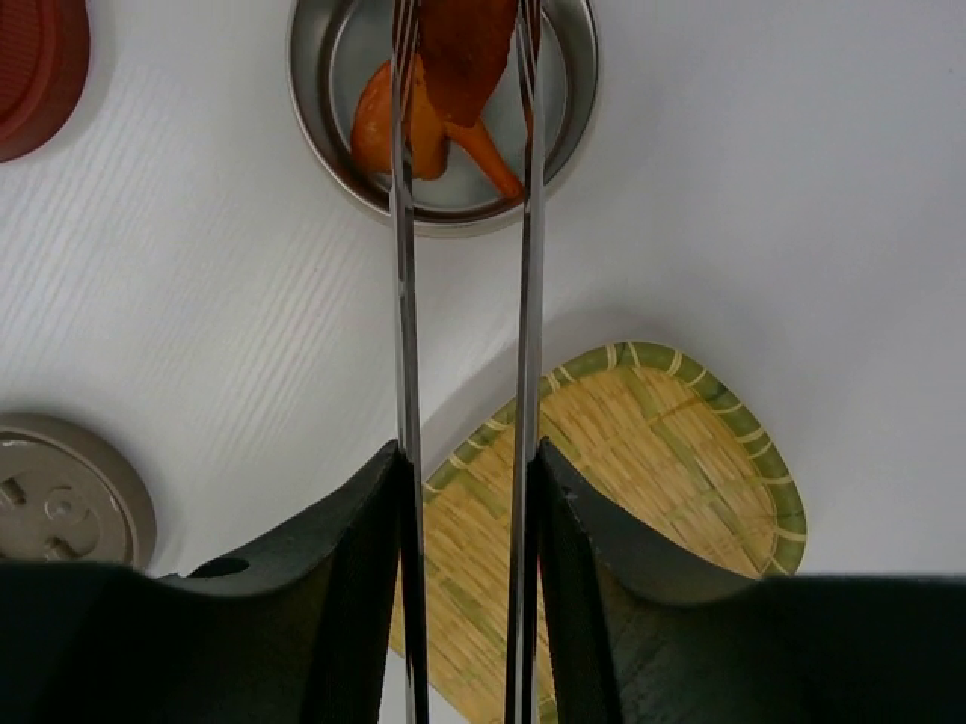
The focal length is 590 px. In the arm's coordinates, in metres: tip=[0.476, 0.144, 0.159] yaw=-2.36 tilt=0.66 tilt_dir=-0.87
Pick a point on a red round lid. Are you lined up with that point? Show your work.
Red round lid: at (46, 33)
Where the gripper would land if lowered vertically: (452, 347)
Error right in the picture ≈ -0.157 m
Error up in the picture ≈ 0.127 m
Picture right, in the arm's axes = (cos(yaw), sin(yaw)) = (cos(-2.36), sin(-2.36)) = (-0.710, -0.704)
Picture up, in the arm's axes = (-sin(yaw), cos(yaw)) = (0.704, -0.710)
Move = error right · picture right + error up · picture up = -0.157 · (-0.710, -0.704) + 0.127 · (0.704, -0.710) = (0.201, 0.020) m
Goal = tip + move = (0.476, 0.144) + (0.201, 0.020) = (0.677, 0.164) m
Length of the move = √(0.201² + 0.020²) = 0.202 m
Lined up (within 0.02 m)? 0.202 ≥ 0.02, so no
